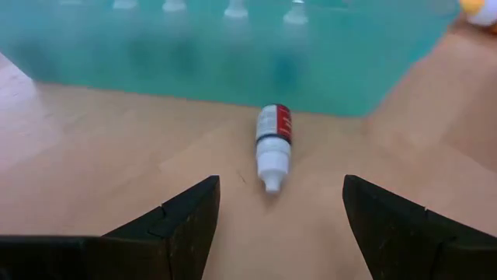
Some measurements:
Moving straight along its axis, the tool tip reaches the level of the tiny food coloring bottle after 0.7in.
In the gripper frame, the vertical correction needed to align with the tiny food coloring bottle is 0.6in up.
